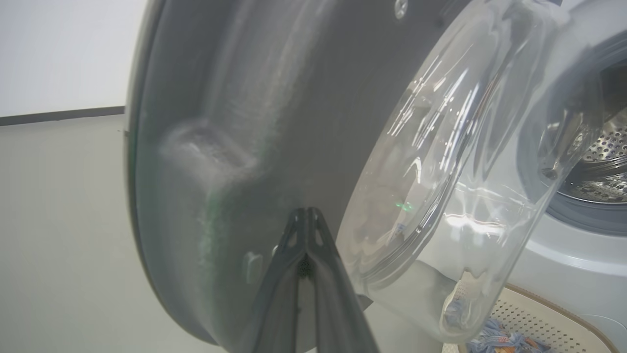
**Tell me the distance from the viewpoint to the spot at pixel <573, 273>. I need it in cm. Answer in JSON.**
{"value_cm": 41.0}

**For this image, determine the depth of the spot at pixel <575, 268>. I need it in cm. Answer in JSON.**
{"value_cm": 40.5}

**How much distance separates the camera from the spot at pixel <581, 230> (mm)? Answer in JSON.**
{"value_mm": 383}

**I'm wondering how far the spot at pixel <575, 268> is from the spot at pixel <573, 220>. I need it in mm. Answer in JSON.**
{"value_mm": 99}

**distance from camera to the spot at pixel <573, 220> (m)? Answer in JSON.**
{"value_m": 0.383}

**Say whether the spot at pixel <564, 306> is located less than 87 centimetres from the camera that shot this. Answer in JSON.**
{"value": true}

